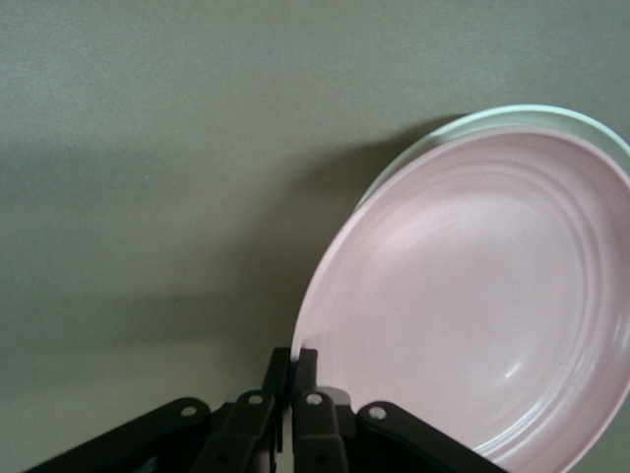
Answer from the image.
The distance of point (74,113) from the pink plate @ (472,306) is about 21.9cm.
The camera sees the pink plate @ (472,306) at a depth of 18.3cm.
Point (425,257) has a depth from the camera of 17.3cm.
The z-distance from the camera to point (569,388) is 19.7cm.
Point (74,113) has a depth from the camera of 18.9cm.
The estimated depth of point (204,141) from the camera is 20.0cm.
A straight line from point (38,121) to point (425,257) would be 20.0cm long.
